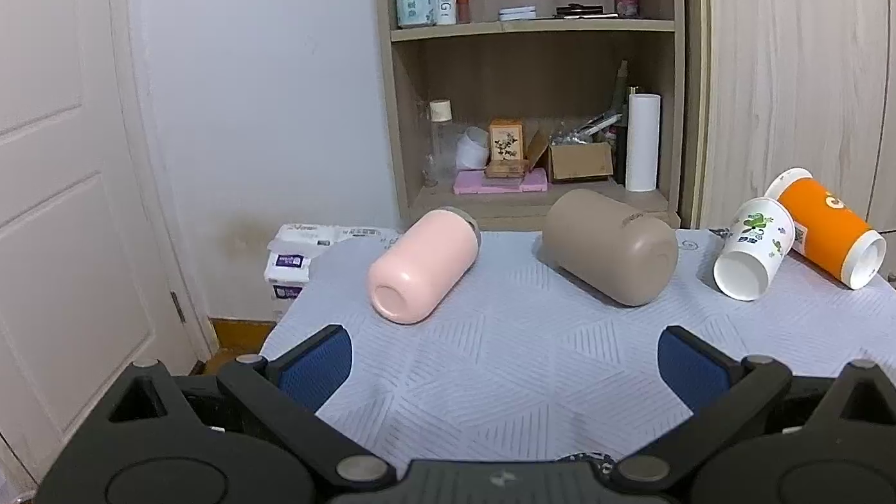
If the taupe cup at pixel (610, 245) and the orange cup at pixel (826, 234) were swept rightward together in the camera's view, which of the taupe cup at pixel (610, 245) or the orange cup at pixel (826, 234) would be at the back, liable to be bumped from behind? the taupe cup
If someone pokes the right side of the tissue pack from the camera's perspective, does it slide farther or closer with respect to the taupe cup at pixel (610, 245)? farther
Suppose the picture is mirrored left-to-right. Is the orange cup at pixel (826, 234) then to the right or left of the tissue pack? left
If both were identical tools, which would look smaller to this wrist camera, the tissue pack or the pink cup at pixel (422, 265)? the tissue pack
